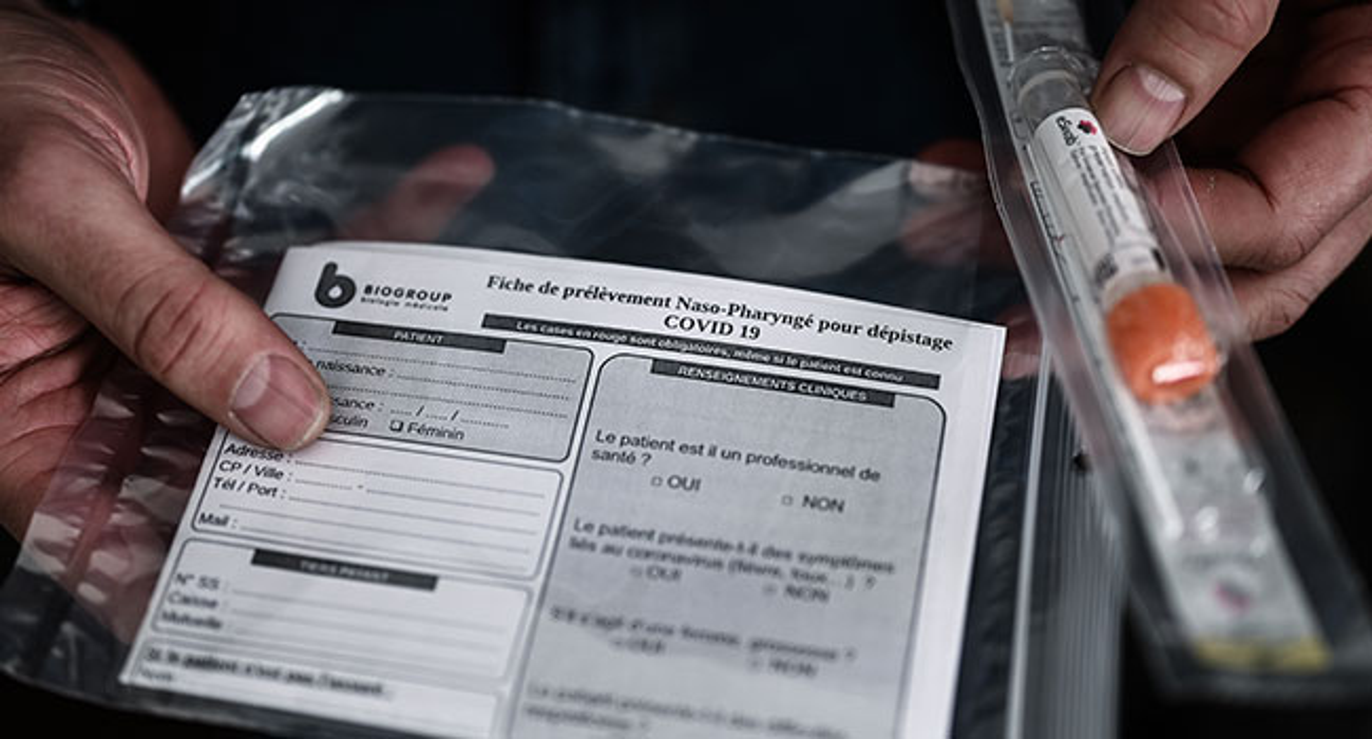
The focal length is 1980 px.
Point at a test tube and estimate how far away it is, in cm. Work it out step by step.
Location: (1115, 237)
Endpoints: (1035, 55), (1187, 398)
Size in pixels = sqrt((1187 - 1035)^2 + (398 - 55)^2) = 375 px
Real size ≈ 7.0 cm
Distance = focal length * real size / size in pixels = 1980 * 7.0 / 375 = 37.0 cm
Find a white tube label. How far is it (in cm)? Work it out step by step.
Location: (1096, 197)
Endpoints: (1058, 112), (1130, 273)
Size in pixels = sqrt((1130 - 1058)^2 + (273 - 112)^2) = 176 px
Real size ≈ 3.3 cm
Distance = focal length * real size / size in pixels = 1980 * 3.3 / 176 = 37.1 cm
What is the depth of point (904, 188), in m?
0.426
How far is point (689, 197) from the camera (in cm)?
42.7
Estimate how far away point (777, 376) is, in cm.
38.4
